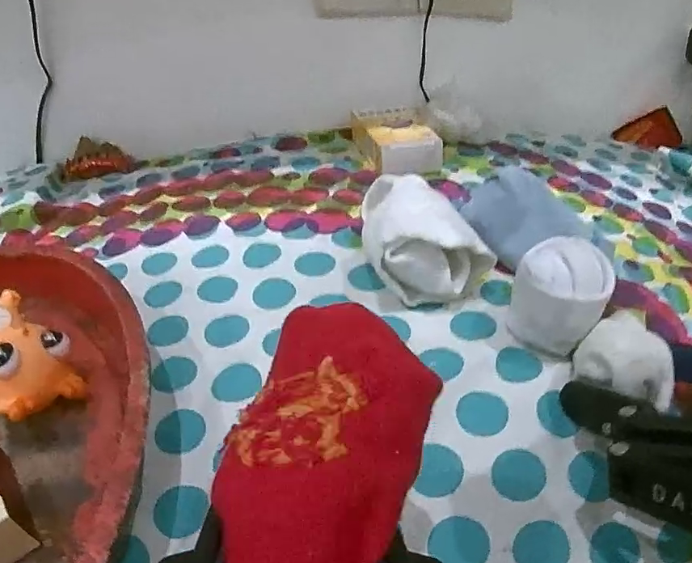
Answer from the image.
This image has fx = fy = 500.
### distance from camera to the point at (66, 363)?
21.4 cm from the camera.

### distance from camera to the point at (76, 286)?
25.3 cm from the camera.

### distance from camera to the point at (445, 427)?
20.2 cm from the camera.

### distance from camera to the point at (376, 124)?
38.8 cm from the camera.

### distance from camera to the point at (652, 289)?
27.1 cm from the camera.

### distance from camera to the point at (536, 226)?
27.9 cm from the camera.

